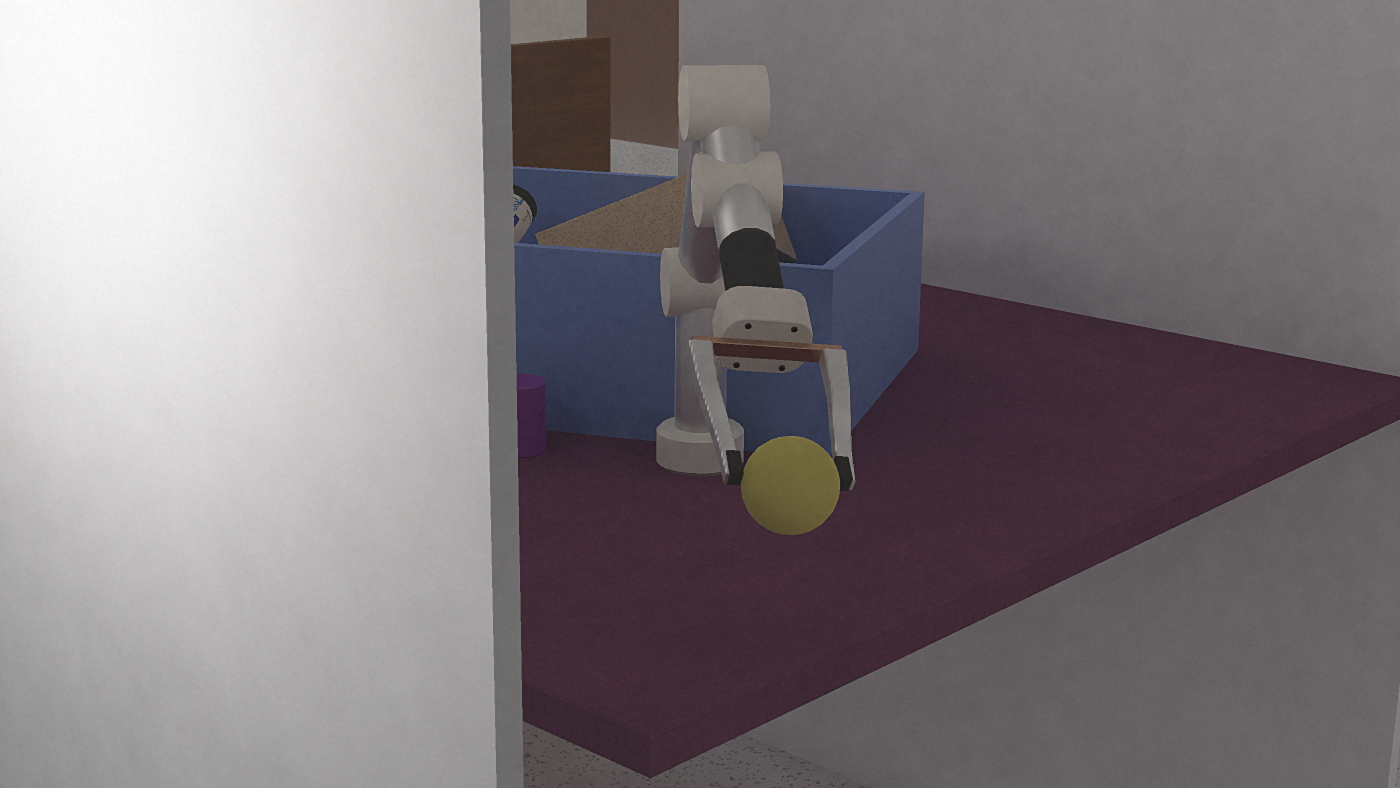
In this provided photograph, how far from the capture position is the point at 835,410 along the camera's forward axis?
1371mm

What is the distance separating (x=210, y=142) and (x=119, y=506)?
0.292 meters

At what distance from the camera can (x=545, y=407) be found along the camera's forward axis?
1722mm

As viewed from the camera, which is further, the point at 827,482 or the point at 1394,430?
the point at 1394,430

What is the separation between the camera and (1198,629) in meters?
2.222

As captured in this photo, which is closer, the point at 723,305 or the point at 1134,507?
the point at 723,305

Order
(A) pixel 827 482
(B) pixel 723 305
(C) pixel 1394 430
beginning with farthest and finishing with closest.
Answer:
(C) pixel 1394 430, (B) pixel 723 305, (A) pixel 827 482

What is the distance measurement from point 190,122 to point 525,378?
1.975ft

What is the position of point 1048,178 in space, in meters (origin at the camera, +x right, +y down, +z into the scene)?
(0.399, -0.246, 2.240)

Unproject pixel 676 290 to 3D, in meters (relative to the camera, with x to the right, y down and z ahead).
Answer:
(-0.020, -0.086, 1.626)

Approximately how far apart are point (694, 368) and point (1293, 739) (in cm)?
110.6

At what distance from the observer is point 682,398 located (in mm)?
1670

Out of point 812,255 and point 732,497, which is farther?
point 812,255

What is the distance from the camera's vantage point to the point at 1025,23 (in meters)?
2.220

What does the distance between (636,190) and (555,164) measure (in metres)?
0.576

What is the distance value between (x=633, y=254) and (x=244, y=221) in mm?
616

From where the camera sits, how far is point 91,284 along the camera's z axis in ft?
4.197

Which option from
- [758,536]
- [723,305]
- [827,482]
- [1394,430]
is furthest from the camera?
[1394,430]

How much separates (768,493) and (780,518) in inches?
0.75

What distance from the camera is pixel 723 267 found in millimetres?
1461

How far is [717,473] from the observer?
5.480 ft

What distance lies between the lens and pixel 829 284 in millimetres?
1676

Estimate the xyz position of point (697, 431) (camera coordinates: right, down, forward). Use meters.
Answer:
(-0.002, 0.032, 1.672)
